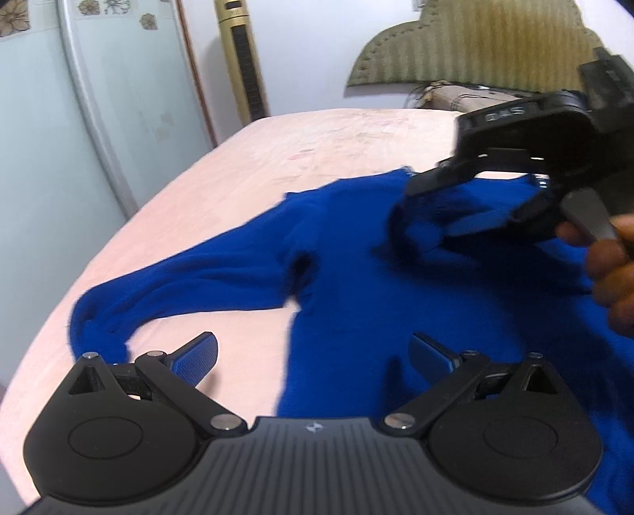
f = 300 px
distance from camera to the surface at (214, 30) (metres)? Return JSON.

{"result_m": 1.067}

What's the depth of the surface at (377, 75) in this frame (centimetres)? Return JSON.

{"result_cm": 119.8}

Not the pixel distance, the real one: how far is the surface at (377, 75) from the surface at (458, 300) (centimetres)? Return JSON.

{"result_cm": 137.6}

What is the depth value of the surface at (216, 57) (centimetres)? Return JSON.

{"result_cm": 116.5}

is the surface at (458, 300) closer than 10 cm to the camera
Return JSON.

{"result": false}

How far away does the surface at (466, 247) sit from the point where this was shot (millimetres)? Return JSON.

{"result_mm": 239}

